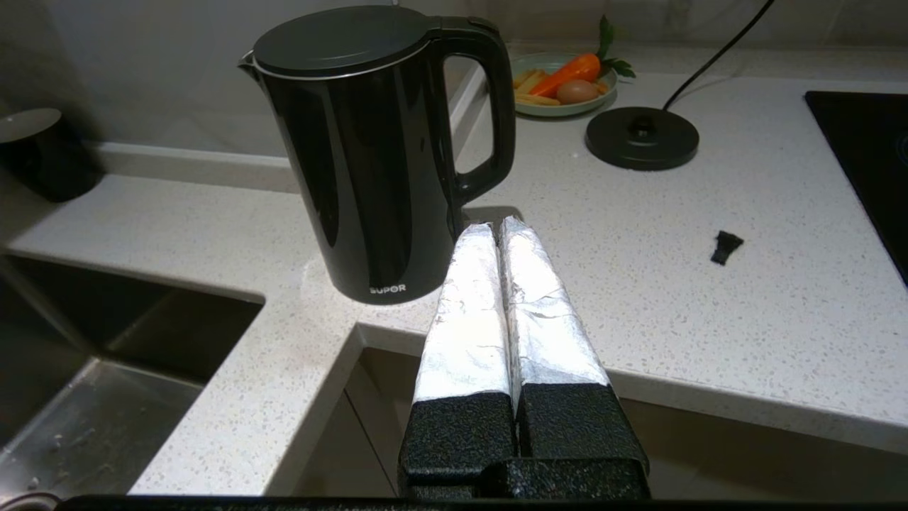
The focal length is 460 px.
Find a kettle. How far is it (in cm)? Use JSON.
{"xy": [342, 64], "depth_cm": 29.6}
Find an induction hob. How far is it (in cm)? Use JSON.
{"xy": [862, 119], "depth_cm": 60.5}
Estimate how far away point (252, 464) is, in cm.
33.5
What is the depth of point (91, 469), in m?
0.573
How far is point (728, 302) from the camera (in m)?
0.419
